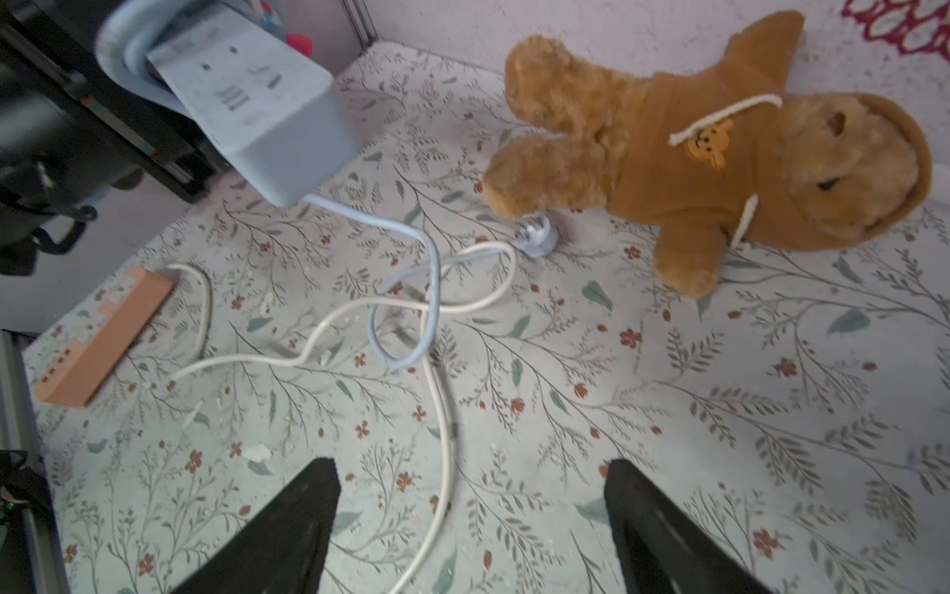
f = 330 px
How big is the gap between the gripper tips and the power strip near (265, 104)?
133 mm from the fingertips.

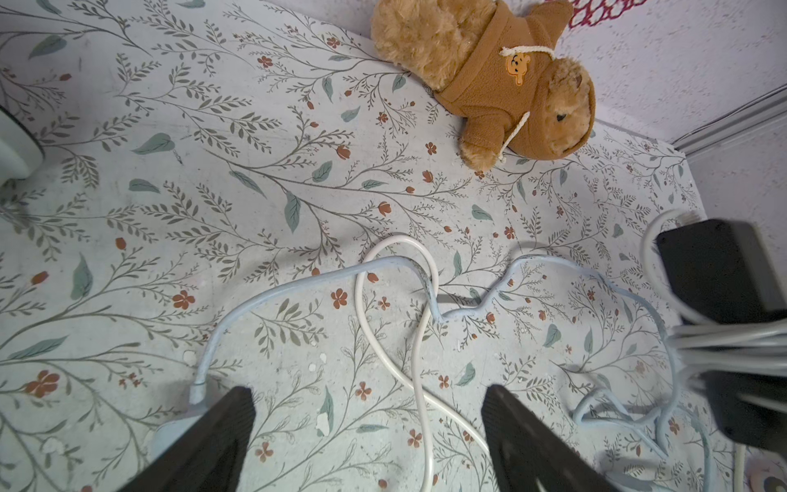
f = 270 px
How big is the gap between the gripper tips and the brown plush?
320 mm from the fingertips.

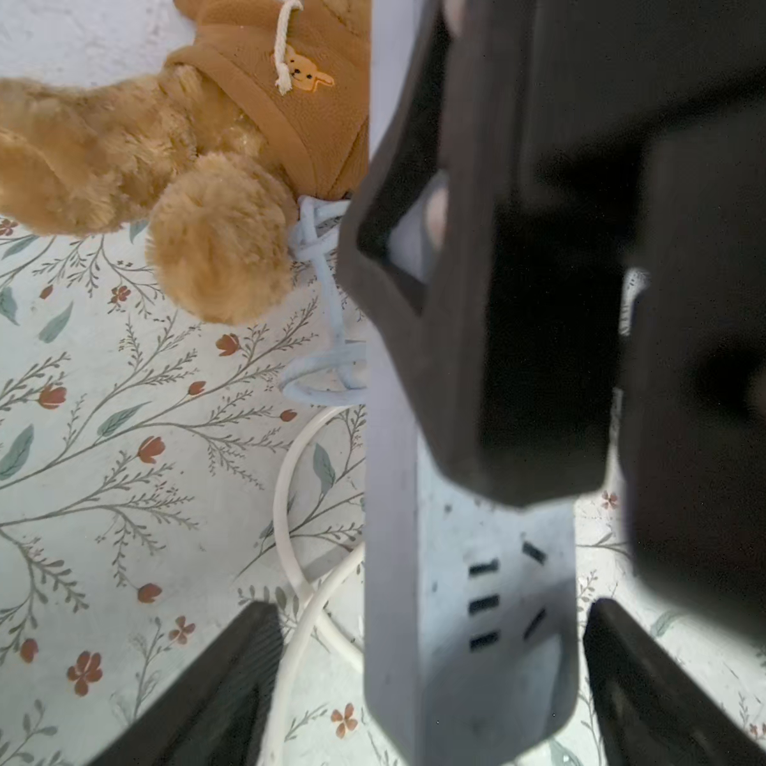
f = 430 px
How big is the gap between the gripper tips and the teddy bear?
287 mm from the fingertips.

